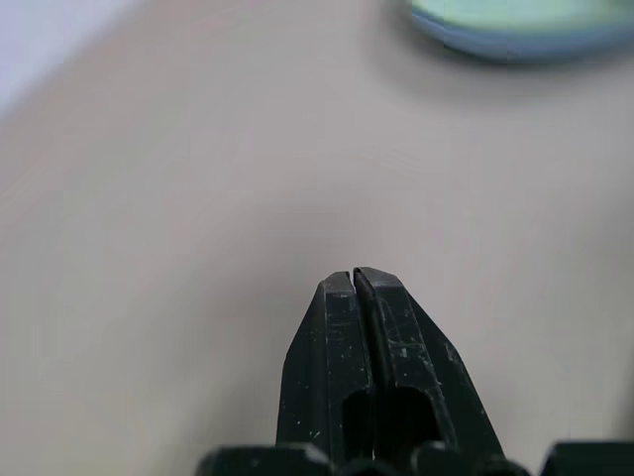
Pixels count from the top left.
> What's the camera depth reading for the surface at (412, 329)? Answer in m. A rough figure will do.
Somewhere near 0.07 m.
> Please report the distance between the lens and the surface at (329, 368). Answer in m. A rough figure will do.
The depth is 0.06 m.
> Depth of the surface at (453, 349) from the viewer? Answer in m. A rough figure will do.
About 0.07 m.
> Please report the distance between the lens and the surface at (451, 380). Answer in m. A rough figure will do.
It's about 0.06 m away.
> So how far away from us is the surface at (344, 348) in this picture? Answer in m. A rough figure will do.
Close to 0.07 m.
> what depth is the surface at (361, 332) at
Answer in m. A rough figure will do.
Roughly 0.07 m from the viewpoint.
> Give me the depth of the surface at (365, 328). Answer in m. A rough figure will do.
The surface at (365, 328) sits about 0.08 m away.
